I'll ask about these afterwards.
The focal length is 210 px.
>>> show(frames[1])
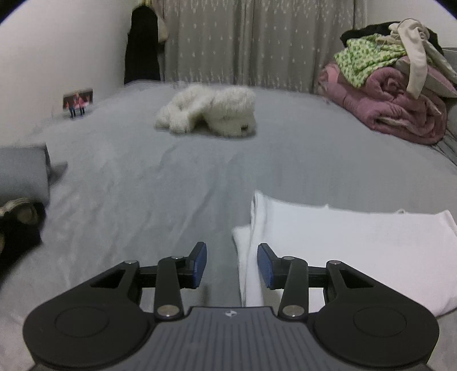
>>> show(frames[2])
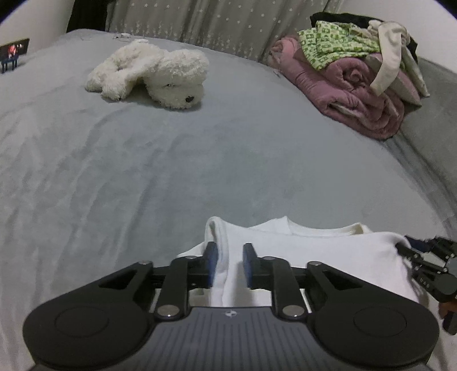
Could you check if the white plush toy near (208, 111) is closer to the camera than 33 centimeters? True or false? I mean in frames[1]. False
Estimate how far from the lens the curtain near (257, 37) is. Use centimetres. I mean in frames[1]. 188.1 centimeters
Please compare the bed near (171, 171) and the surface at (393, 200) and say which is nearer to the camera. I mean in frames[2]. The bed near (171, 171)
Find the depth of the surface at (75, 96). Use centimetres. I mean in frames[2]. 31.0 centimeters
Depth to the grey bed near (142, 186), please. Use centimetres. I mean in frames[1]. 30.6 centimeters
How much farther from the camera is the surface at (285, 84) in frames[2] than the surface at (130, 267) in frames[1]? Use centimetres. 86.3 centimeters
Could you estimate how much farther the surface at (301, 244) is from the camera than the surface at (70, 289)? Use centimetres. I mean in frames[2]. 7.1 centimeters
